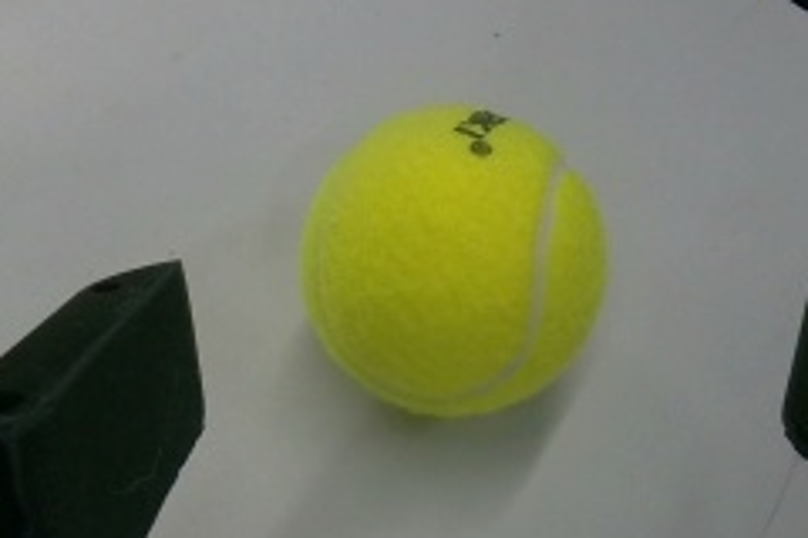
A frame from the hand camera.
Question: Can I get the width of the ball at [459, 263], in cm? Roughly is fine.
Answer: 6 cm

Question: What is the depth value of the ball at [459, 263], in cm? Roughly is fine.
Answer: 13 cm

